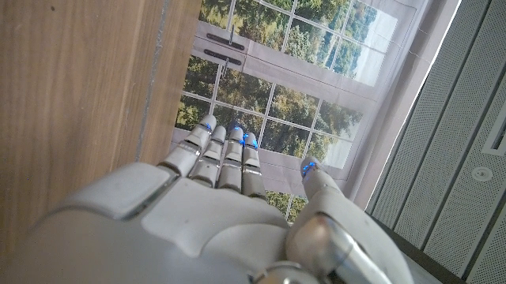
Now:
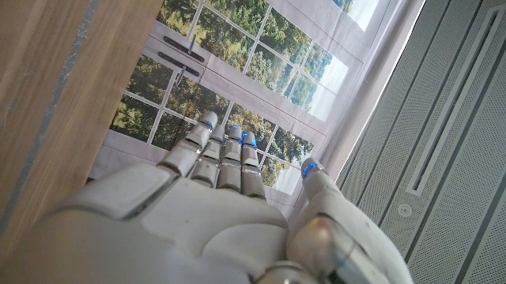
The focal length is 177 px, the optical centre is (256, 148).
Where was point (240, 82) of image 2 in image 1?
[280, 62]
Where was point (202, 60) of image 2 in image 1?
[243, 48]
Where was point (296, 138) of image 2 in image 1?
[342, 109]
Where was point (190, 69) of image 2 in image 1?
[233, 60]
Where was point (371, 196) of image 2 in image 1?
[434, 161]
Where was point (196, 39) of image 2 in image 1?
[234, 28]
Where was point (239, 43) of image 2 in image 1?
[274, 22]
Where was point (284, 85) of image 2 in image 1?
[325, 55]
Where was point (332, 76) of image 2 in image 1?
[378, 33]
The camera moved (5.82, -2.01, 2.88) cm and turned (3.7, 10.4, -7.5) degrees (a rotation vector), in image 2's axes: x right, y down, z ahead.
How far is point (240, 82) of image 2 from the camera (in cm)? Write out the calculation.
Same point in image 1: (280, 62)
Lens distortion: small, but non-square pixels can throw off triangulation
Depth by eye ≈ 62.9 cm
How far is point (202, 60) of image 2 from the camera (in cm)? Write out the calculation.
Same point in image 1: (243, 48)
Lens distortion: small, but non-square pixels can throw off triangulation
Depth by eye ≈ 57.6 cm
